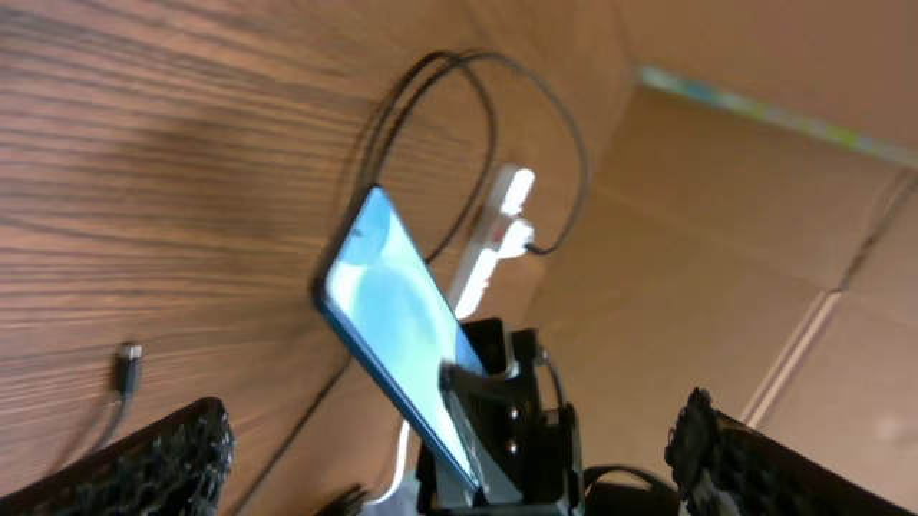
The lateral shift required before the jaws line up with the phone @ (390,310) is 2.9 centimeters to the left.
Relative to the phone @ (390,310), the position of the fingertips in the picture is lower.
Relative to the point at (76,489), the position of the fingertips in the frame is higher.
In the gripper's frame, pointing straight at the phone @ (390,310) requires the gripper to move down.
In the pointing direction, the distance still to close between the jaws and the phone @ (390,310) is 10.1 centimeters.
